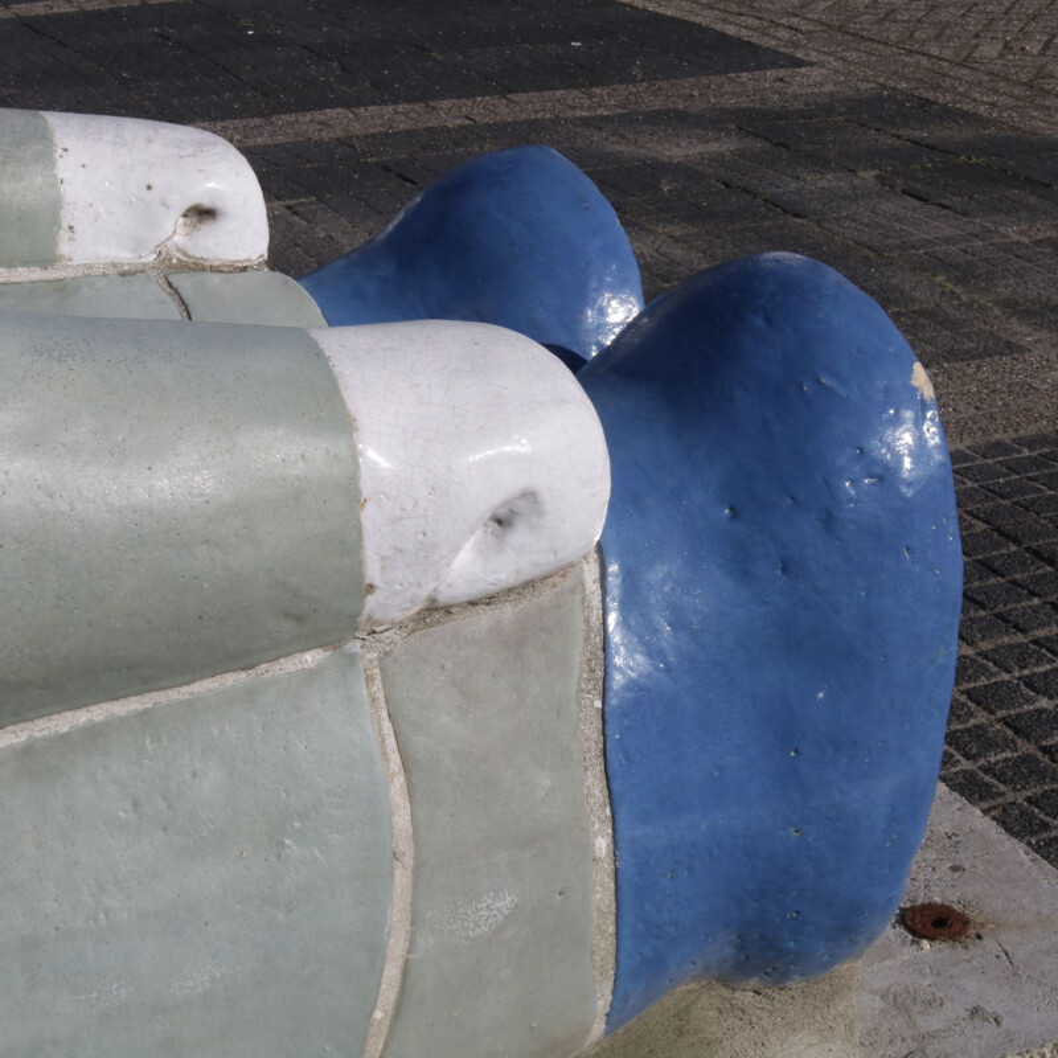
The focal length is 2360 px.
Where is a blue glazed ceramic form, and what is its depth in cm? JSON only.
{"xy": [769, 624], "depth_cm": 131.0}
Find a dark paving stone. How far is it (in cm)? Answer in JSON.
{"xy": [1003, 696], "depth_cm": 218.2}
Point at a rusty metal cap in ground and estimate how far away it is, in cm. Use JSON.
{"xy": [935, 922], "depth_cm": 178.5}
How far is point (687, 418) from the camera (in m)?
1.34
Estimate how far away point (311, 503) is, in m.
1.14
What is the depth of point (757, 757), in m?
1.32
